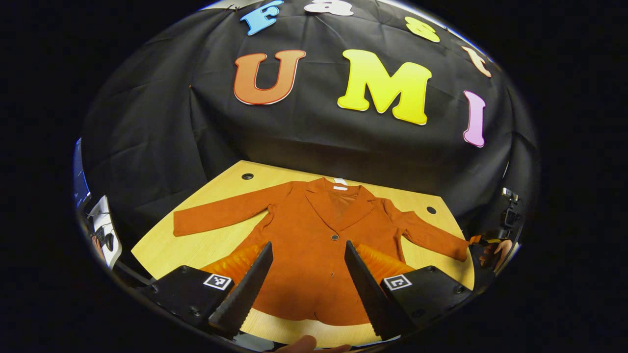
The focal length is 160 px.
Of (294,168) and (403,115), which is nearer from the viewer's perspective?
(403,115)

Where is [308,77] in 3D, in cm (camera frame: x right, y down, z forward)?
(-1.7, -42.7, 46.4)

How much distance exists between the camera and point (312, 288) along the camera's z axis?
0.26 m

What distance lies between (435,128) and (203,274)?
2.375ft

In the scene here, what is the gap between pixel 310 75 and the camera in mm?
457

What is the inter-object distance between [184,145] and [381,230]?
1.00 m

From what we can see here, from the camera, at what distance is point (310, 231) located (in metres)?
0.43

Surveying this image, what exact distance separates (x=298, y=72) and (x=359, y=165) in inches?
19.56

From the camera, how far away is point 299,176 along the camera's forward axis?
2.347ft

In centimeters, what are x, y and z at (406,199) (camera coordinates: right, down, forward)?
(42.1, 10.0, 60.8)

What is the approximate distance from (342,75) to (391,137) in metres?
0.31

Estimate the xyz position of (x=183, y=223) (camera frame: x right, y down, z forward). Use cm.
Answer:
(-42.3, 16.4, 36.1)

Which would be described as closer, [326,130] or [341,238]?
[341,238]

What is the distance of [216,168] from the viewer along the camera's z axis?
31.59 inches

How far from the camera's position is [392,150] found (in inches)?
21.54

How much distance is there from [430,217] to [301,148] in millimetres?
640

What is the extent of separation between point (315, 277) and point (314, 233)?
0.502 ft

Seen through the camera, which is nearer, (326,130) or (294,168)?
(326,130)

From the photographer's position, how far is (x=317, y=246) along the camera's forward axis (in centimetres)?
38.0

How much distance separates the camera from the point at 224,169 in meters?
0.82

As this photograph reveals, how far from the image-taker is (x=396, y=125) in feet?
1.58
